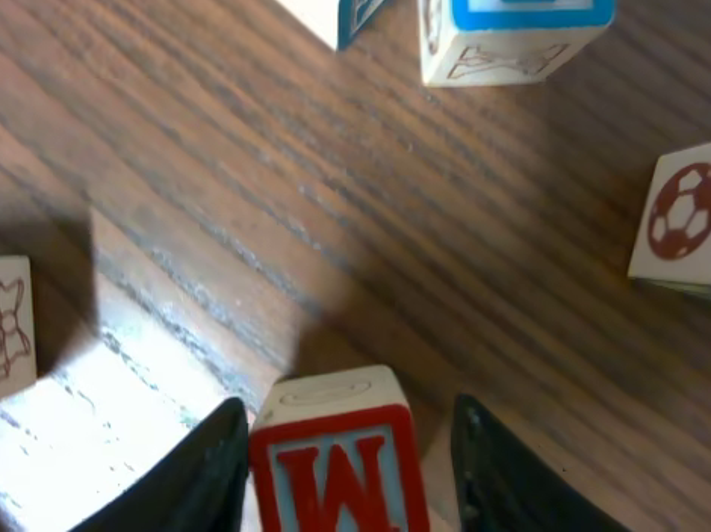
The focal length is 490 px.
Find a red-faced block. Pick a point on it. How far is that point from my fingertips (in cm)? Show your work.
Where the fingertips would meet: pixel (339, 437), depth ≈ 9.5 cm
Red-faced block: pixel (333, 436), depth ≈ 8.6 cm
Forward = object depth − fingertip depth = 8.6 − 9.5 = -0.9 cm
Right of the fingertips ≈ -0.1 cm
Down from the fingertips ≈ -0.3 cm
Straight-line distance = √(forward² + right² + down²) = √((-0.9)² + (-0.1)² + (-0.3)²) = 1.0 cm
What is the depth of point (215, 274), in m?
0.116
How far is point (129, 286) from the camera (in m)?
0.116
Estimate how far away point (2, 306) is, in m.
0.102
